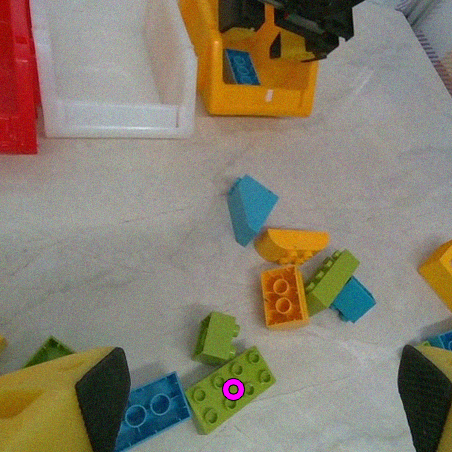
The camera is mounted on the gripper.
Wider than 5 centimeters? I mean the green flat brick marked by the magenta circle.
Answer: no
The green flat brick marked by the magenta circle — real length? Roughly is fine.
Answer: 6 centimeters
